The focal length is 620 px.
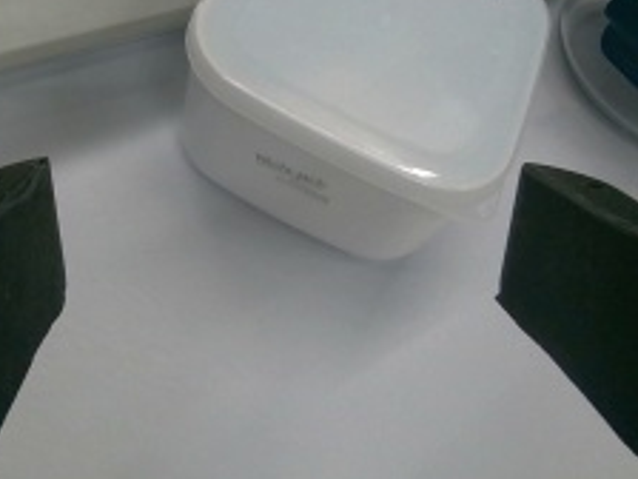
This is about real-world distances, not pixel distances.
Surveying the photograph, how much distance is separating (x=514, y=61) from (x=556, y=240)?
0.141 m

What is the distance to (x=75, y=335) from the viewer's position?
0.637 ft

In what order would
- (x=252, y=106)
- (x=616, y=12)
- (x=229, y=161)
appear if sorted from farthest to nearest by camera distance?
(x=616, y=12) > (x=229, y=161) > (x=252, y=106)

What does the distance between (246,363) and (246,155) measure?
0.230 ft

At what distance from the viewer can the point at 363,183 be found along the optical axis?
19.6cm

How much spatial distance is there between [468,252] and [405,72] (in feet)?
0.287

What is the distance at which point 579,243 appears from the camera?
0.095 metres

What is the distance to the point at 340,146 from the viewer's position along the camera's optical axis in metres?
0.186

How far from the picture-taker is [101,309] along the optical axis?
0.658 feet

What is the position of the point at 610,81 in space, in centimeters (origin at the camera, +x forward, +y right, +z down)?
(32.1, 14.3, -7.9)

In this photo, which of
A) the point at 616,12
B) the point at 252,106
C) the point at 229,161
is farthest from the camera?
the point at 616,12

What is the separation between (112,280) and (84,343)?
24mm

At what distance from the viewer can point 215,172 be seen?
224 mm

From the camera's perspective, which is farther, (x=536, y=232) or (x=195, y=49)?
(x=195, y=49)

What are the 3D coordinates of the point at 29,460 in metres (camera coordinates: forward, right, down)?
(0.173, -0.084, 0.065)

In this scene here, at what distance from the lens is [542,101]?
319 millimetres

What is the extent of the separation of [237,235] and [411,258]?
0.229 feet

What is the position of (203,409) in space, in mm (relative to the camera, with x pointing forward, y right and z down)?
(197, -37, 54)

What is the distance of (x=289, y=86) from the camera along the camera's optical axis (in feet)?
0.618

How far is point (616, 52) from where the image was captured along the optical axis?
28.1 centimetres

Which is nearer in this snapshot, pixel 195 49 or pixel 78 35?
pixel 195 49

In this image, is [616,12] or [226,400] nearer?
[226,400]
